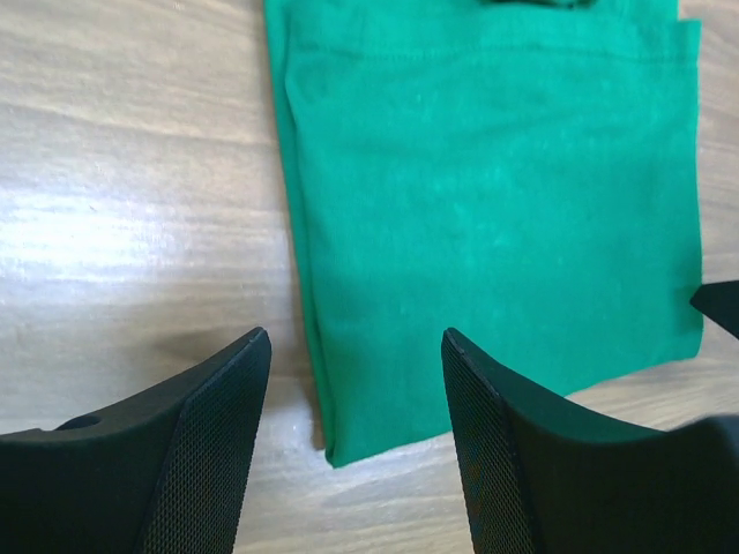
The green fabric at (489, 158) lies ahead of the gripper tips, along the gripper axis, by four inches.
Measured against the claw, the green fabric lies right.
